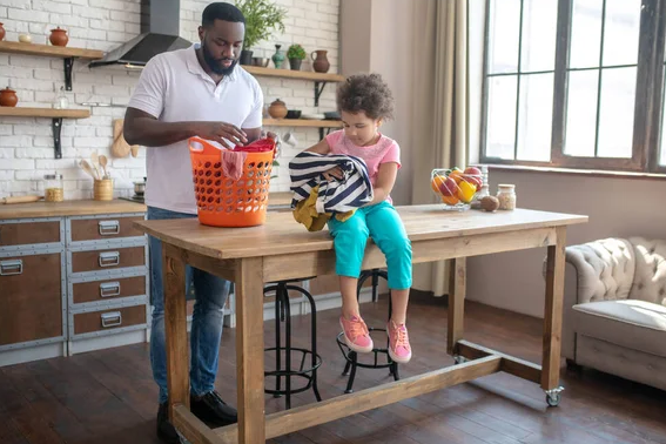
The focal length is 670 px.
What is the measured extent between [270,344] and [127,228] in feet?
3.65

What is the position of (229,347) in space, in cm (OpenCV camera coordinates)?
(-63, 76, 410)

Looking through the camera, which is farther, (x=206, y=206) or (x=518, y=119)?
(x=518, y=119)

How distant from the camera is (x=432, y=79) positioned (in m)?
5.34

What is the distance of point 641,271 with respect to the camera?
3.89 metres

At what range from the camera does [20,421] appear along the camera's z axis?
3033 millimetres

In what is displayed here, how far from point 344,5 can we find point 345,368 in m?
3.25

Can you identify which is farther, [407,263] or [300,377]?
[300,377]

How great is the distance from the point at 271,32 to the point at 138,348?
2.62 m

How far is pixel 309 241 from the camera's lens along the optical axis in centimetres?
225

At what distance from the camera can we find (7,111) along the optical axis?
3.92 m

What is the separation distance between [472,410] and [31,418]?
203 cm

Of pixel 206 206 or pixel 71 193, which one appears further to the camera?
pixel 71 193

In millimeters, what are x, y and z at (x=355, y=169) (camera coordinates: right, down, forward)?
(76, -178, 2286)

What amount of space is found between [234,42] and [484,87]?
3.20m

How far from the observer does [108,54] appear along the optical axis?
4271 millimetres

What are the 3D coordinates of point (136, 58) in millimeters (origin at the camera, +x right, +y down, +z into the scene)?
(-1191, -995, 4096)

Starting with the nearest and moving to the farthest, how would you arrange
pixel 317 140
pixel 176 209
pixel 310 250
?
1. pixel 310 250
2. pixel 176 209
3. pixel 317 140

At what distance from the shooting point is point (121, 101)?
4565 mm

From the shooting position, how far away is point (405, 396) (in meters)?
2.94

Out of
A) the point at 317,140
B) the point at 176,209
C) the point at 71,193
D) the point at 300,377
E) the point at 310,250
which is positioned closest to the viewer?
the point at 310,250

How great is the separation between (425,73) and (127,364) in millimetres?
3141

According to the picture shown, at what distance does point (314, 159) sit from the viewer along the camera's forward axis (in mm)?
2289
